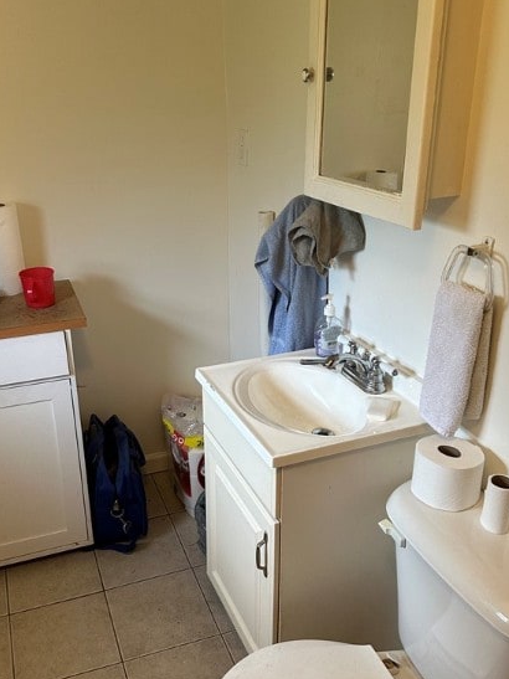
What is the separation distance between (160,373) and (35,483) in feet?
2.31

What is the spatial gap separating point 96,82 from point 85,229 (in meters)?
0.48

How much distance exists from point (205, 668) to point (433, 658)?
738mm

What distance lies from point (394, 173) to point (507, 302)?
34cm

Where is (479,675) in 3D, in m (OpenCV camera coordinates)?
(0.40, 0.59, 1.14)

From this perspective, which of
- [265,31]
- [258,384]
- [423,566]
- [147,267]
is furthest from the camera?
[147,267]

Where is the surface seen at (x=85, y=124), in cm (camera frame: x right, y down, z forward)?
(-56, -71, 215)

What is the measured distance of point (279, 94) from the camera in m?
1.91

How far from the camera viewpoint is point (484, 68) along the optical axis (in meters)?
1.20

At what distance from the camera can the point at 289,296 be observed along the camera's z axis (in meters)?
1.82

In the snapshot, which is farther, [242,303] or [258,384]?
[242,303]

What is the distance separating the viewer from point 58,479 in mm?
2021

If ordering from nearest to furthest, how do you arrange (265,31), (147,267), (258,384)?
(258,384), (265,31), (147,267)

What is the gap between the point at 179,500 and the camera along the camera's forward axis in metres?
2.44

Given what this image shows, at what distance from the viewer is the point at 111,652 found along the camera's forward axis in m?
1.77

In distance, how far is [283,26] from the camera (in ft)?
6.06

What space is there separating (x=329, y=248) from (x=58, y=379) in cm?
88

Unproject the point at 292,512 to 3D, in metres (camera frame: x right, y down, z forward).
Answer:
(0.08, 0.37, 1.37)

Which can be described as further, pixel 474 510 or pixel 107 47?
pixel 107 47

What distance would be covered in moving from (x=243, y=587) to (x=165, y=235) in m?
1.29

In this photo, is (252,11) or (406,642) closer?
(406,642)

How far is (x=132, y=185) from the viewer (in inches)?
89.3

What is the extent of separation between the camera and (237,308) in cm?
249
